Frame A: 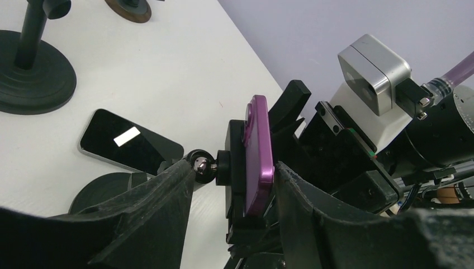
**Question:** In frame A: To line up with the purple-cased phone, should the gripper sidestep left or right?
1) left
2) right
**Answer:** 2) right

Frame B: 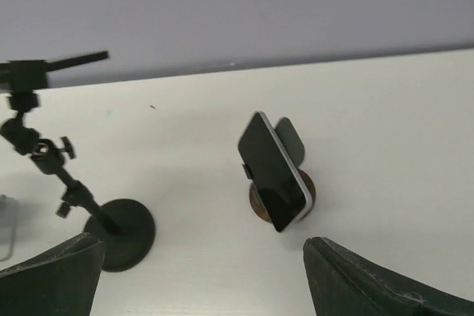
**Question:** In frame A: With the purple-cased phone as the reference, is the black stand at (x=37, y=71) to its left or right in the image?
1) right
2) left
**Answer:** 2) left

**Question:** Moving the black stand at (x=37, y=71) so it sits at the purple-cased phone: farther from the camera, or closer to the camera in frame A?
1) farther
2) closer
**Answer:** 2) closer

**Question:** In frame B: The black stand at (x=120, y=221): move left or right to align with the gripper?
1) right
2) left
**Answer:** 1) right

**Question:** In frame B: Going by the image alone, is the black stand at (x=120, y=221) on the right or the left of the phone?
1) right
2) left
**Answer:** 2) left

